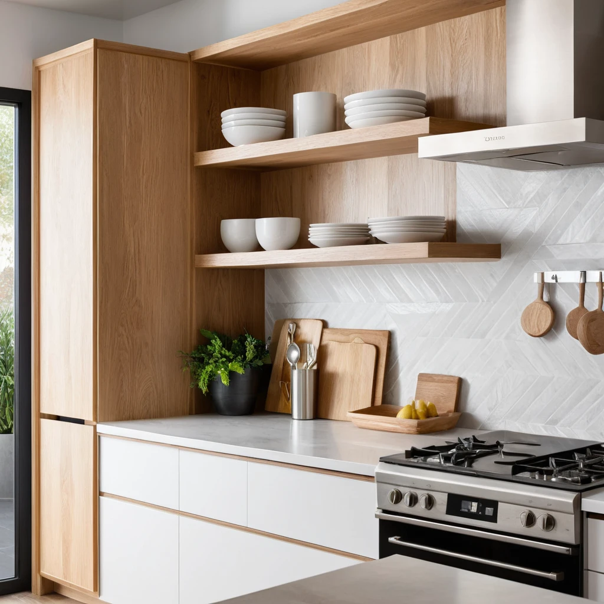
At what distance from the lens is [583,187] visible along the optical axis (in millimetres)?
2795

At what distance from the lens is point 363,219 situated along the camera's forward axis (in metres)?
3.47

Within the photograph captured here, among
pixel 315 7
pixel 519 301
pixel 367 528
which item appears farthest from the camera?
pixel 315 7

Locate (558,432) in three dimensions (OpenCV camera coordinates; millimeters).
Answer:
(848, 429, 2857)

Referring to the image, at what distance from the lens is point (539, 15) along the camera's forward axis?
2.53 metres

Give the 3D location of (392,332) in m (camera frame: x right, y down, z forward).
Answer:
(0.35, 0.12, 3.39)

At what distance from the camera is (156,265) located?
11.9ft

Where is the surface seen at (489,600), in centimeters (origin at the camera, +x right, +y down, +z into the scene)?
(26, 41, 119)

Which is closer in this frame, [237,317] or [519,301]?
[519,301]

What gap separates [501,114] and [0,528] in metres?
2.78

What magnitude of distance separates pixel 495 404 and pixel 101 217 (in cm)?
170

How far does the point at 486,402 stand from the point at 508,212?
67cm

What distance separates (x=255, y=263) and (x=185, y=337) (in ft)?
1.68

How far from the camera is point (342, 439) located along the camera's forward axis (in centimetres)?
294

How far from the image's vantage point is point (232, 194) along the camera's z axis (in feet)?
12.7

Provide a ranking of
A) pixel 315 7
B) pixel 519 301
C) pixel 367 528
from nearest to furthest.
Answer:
pixel 367 528, pixel 519 301, pixel 315 7

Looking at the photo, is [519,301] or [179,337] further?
[179,337]

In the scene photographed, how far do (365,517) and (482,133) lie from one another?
3.84 ft

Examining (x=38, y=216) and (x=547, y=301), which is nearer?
(x=547, y=301)

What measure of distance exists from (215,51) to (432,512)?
7.08 feet

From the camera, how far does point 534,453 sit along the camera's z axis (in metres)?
2.53

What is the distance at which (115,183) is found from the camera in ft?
11.6

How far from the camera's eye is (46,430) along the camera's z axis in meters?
3.79
